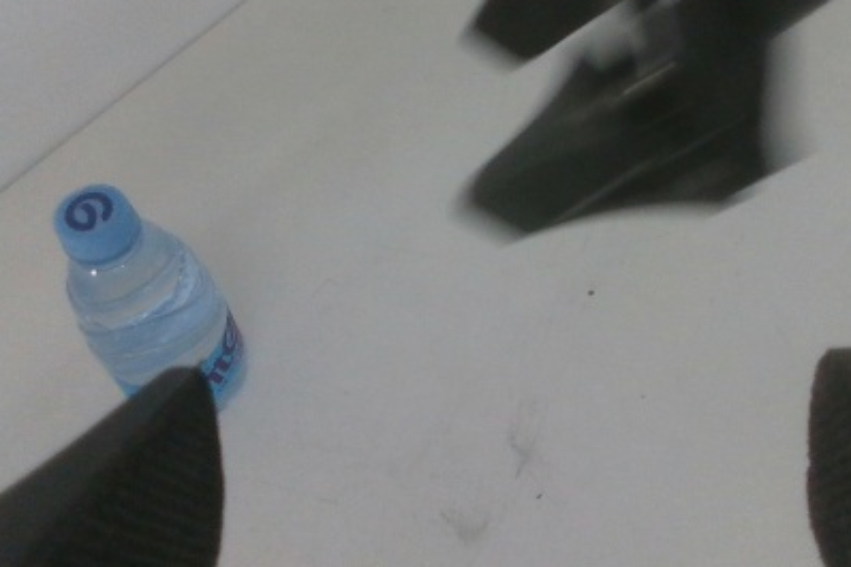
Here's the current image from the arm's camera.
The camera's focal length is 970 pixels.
Tell me the along-axis distance from the gripper's tips to the bottle seen at 148,300. Reply in plain English.
The bottle seen at 148,300 is 29.1 centimeters ahead.
left or right of the gripper, the bottle seen at 148,300? Reply in plain English.
That's left.
